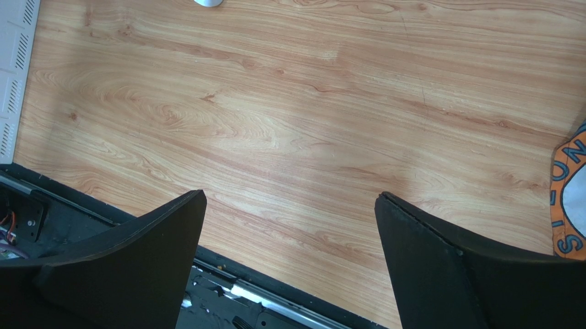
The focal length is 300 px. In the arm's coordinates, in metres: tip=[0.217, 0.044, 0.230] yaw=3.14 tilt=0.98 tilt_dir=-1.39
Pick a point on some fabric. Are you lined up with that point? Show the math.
Fabric: at (568, 172)
Going straight down, the gripper lands at: (338, 189)
Error right in the picture ≈ 0.227 m
Error up in the picture ≈ 0.014 m
Picture right, in the arm's axes = (cos(yaw), sin(yaw)) = (cos(3.14), sin(3.14)) = (-1.000, 0.002)
Picture up, in the arm's axes = (-sin(yaw), cos(yaw)) = (-0.002, -1.000)
Move = error right × picture right + error up × picture up = 0.227 × (-1.000, 0.002) + 0.014 × (-0.002, -1.000) = (-0.227, -0.014) m
New position = tip + move = (0.217, 0.044) + (-0.227, -0.014) = (-0.010, 0.030) m
Distance to move = √((-0.227)² + (-0.014)²) = 0.227 m
Lined up (within 0.02 m)? 0.227 ≥ 0.02, so no
